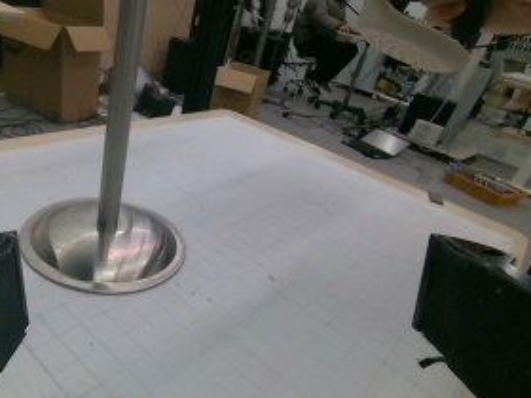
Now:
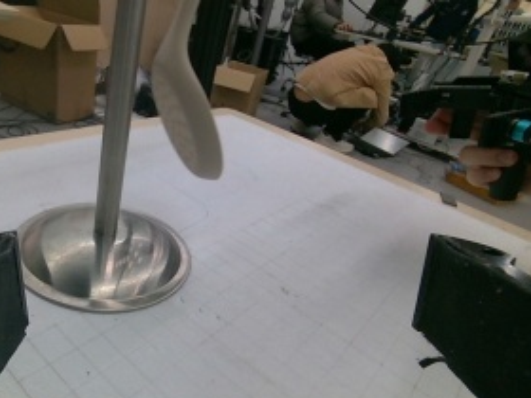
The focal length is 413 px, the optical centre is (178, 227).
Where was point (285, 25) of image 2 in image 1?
[287, 27]
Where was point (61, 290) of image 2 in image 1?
[67, 274]
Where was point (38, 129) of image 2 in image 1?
[43, 129]
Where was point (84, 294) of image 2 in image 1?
[88, 278]
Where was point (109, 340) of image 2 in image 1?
[110, 317]
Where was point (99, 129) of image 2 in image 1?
[102, 129]
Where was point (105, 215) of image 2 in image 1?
[107, 207]
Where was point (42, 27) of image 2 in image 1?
[47, 28]
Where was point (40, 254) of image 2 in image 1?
[48, 242]
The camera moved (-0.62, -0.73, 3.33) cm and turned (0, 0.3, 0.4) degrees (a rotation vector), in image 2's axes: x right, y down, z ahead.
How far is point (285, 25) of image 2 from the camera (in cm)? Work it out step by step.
Match in image 1: (287, 27)
Lens distortion: small
Corrected for the turn = (287, 27) rotated by (0, -0.3, -0.4) degrees = (283, 27)
Disparity in x = 283 − 285 = -2 px, too small to triangulate
Depth ≈ 360.5 cm
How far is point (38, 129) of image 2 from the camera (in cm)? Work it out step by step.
Match in image 1: (43, 129)
Lens distortion: small
Corrected for the turn = (43, 129) rotated by (0, -0.3, -0.4) degrees = (40, 130)
Disparity in x = 40 − 38 = 2 px, too small to triangulate
Depth ≈ 222.3 cm
